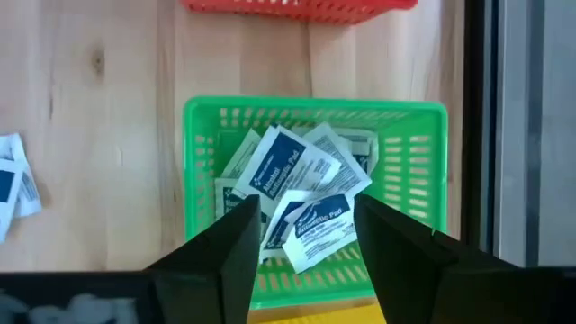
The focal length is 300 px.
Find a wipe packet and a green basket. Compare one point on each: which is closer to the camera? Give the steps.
Wipe packet: at (291, 165), depth ≈ 17.2 cm
Green basket: at (409, 122), depth ≈ 19.5 cm
Compare the depths: 17.2 < 19.5
Answer: wipe packet
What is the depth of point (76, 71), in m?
0.187
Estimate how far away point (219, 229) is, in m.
0.076
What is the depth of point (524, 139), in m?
0.247
